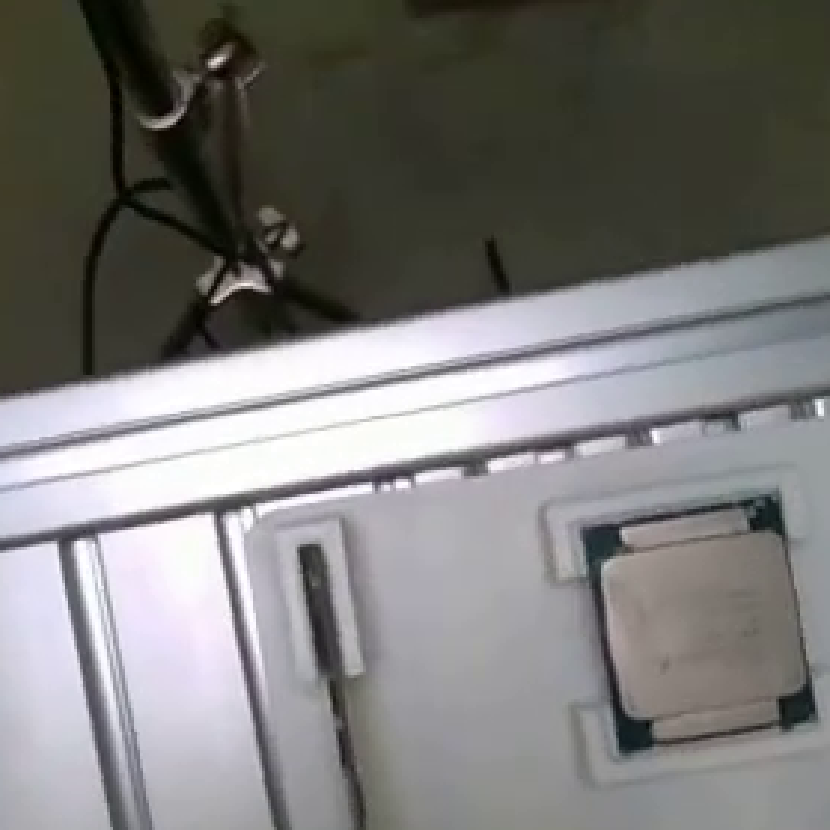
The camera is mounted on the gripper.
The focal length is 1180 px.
Question: Estimate the square silver processor chip's real width, not how big it looks in the image. A rough figure will do.
Answer: 0.04 m

Question: What distance separates the square silver processor chip from the camera? A rough figure will do.
Answer: 0.26 m

